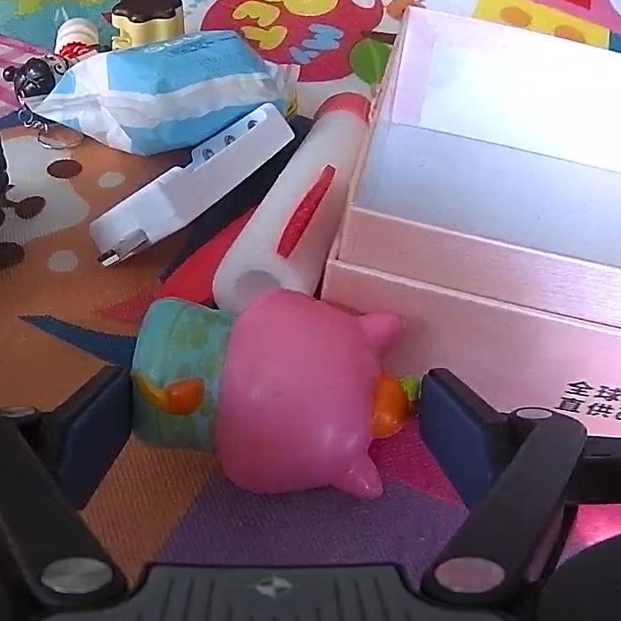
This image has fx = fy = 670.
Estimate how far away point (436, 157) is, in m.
0.326
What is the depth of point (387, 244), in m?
0.167
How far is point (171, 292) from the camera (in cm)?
20.6
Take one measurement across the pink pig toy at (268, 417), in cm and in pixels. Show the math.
Actual span ~ 5.0 cm
Edge pixels: (264, 493), (275, 291)
Apparent span = sqrt((275 - 264)**2 + (493 - 291)**2) = 202 px
